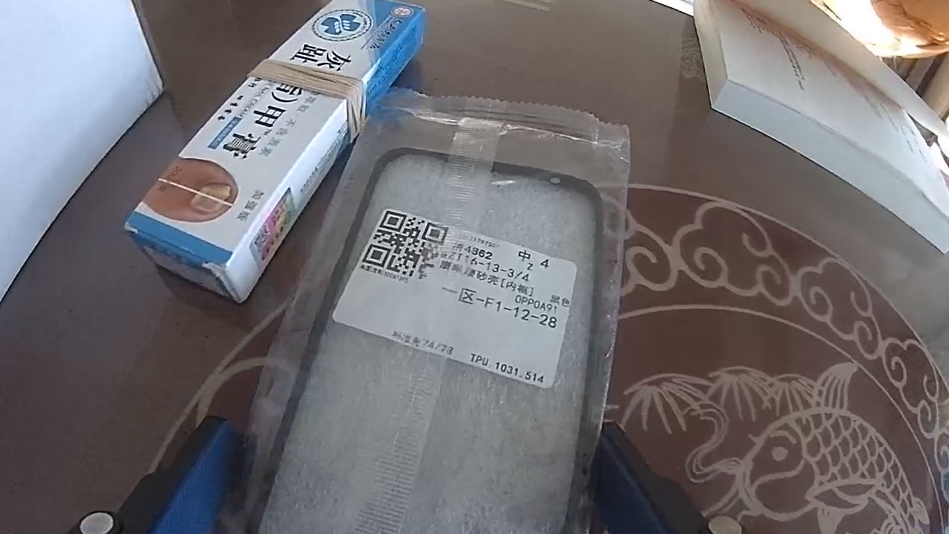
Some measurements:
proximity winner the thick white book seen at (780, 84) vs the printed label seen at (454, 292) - The printed label.
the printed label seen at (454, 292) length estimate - 6 centimeters.
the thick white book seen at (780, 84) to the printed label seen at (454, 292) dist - 21 centimeters.
